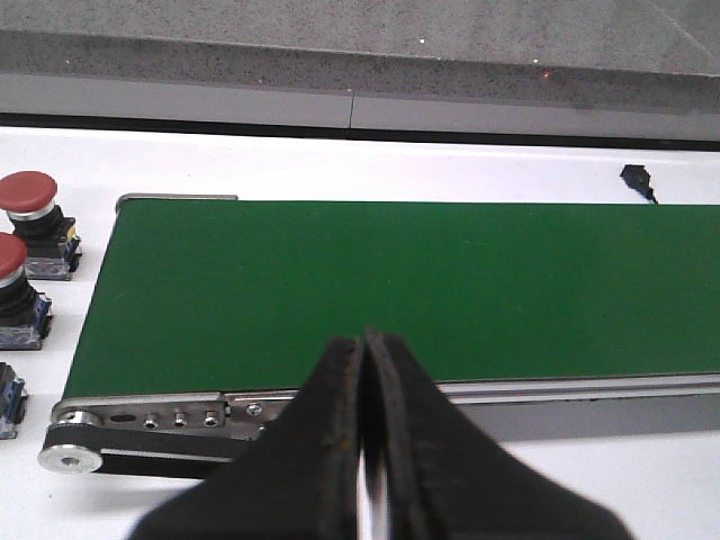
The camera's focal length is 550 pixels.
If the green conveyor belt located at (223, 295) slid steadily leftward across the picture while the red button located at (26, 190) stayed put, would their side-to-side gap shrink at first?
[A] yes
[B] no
A
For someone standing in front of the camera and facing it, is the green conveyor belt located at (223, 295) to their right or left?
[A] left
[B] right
B
